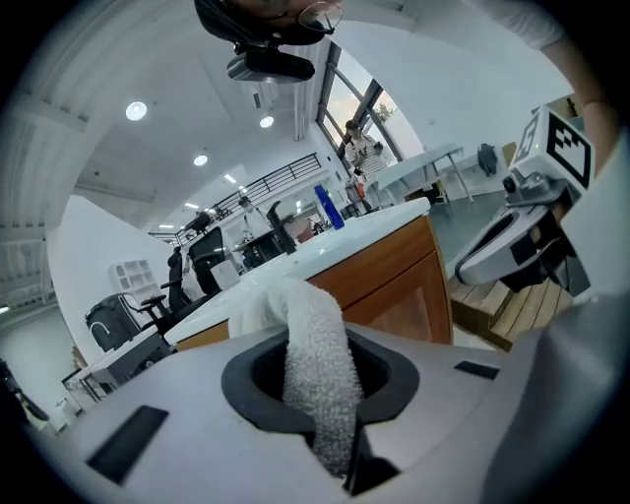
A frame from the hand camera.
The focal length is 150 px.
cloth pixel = [317, 359]
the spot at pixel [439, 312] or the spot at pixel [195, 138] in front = spot at pixel [439, 312]
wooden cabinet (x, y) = [394, 285]
